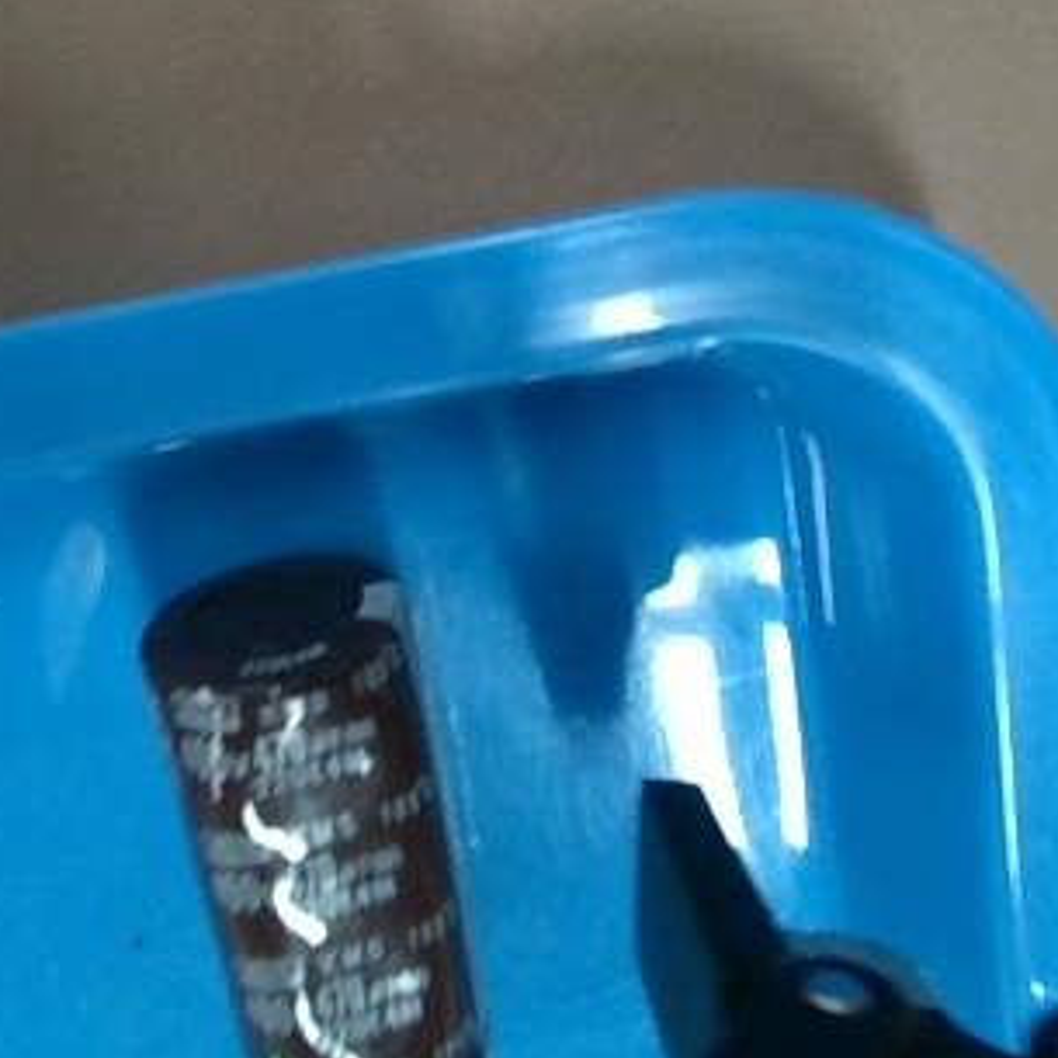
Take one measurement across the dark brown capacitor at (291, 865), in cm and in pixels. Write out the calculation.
True span ≈ 2.6 cm
Edges: (206, 888), (444, 825)
Span in pixels = sqrt((444 - 206)^2 + (888 - 825)^2) = 246 px
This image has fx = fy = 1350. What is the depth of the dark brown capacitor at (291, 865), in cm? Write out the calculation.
Distance = focal length * true span / span in pixels = 1350 * 2.6 / 246 = 14.3 cm
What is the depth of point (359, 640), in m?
0.14
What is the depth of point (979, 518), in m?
0.12
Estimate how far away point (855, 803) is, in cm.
16.2
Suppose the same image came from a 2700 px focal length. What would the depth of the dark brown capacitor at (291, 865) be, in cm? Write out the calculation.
Distance = focal length * true span / span in pixels = 2700 * 2.6 / 246 = 28.5 cm
